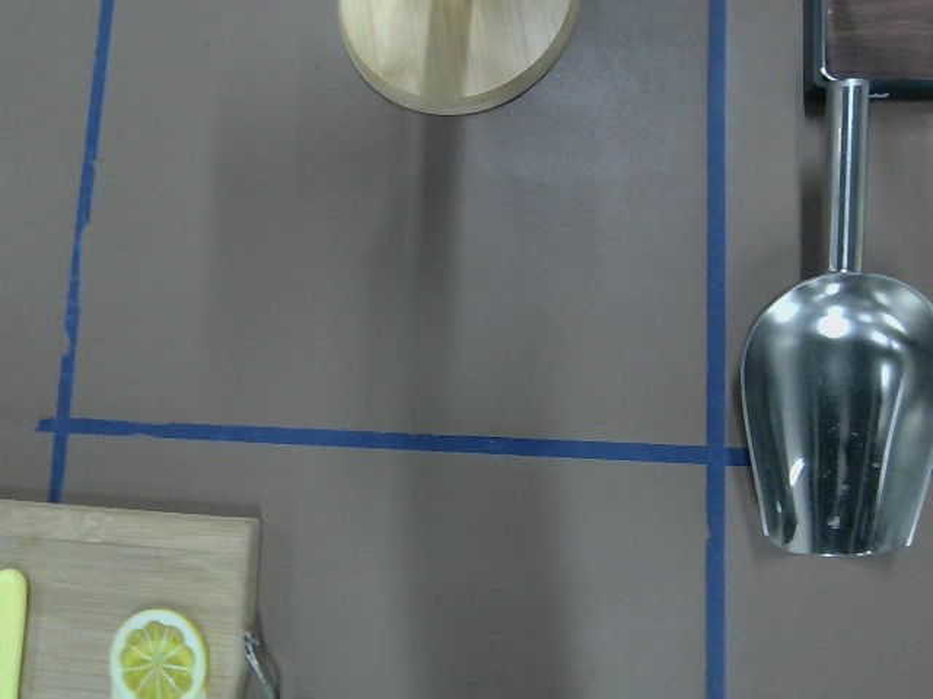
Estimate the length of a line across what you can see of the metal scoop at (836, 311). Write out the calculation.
True span: about 23.5 cm
Edge pixels: (836, 77), (836, 555)
Apparent span = 555 - 77 = 478 px
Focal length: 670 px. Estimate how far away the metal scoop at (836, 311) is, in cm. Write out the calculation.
Depth = focal length * true span / apparent span = 670 * 23.5 / 478 = 32.9 cm
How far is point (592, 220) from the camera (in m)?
0.392
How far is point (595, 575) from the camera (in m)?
0.371
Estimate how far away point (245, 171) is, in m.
0.427
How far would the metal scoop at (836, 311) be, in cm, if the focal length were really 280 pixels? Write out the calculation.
Depth = focal length * true span / apparent span = 280 * 23.5 / 478 = 13.8 cm
